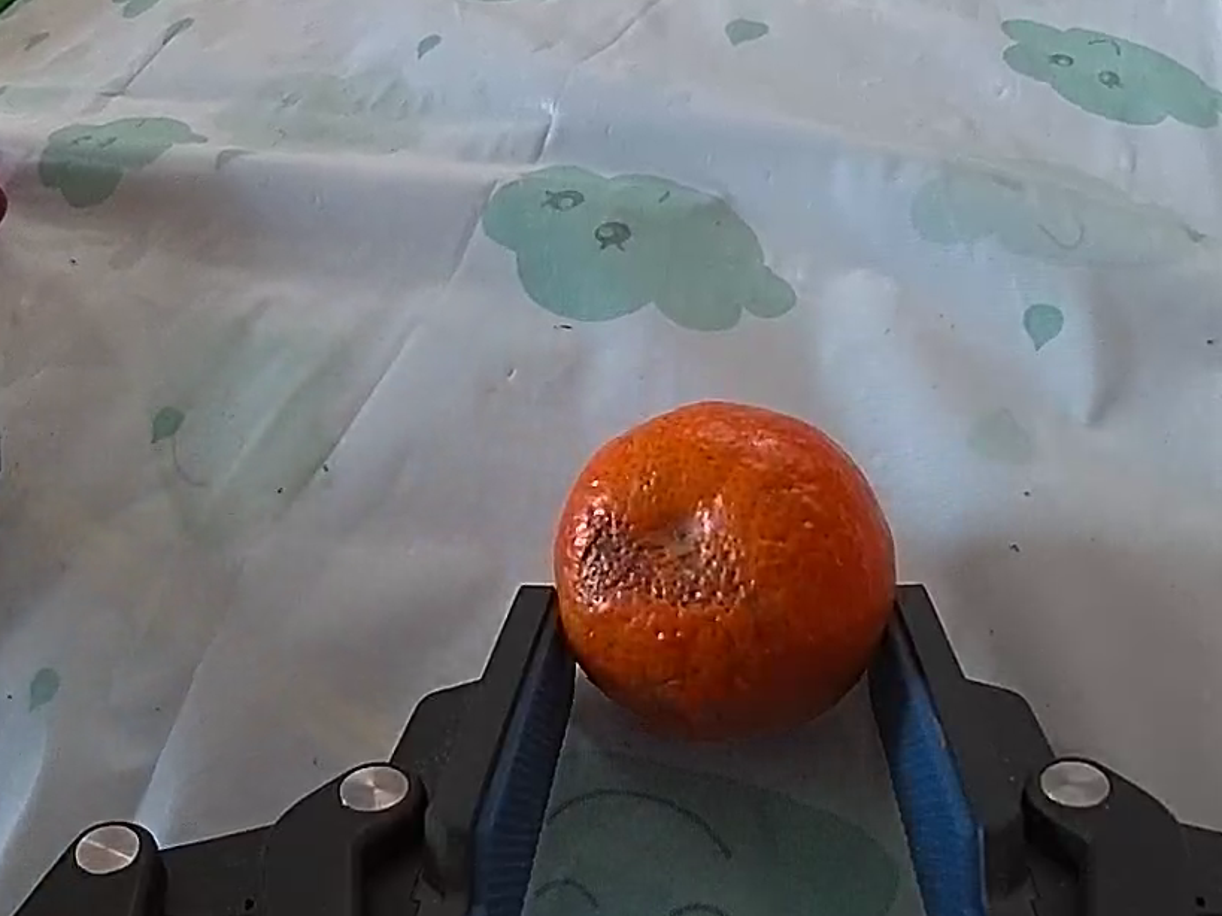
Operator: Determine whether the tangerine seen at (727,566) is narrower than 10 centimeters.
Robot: Yep.
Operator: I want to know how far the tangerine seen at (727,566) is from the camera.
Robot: ~10.0 centimeters.
